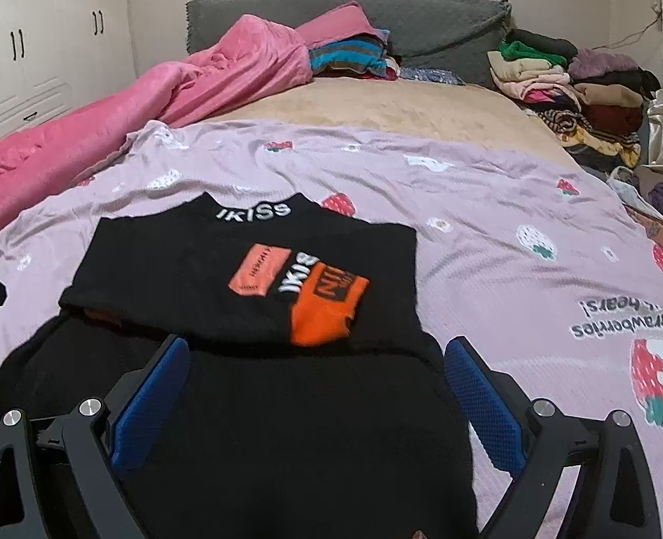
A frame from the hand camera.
<question>Determine whether pixel 71,373 is positioned at a distance of less than 0.49m from the camera.
A) Yes
B) No</question>
<answer>A) Yes</answer>
<question>camera to pixel 484,70 longer than camera to pixel 290,288?
A) No
B) Yes</question>
<answer>B) Yes</answer>
<question>Please compare pixel 349,321 and pixel 453,98 and say which is nearer to the camera.
A) pixel 349,321
B) pixel 453,98</question>
<answer>A) pixel 349,321</answer>
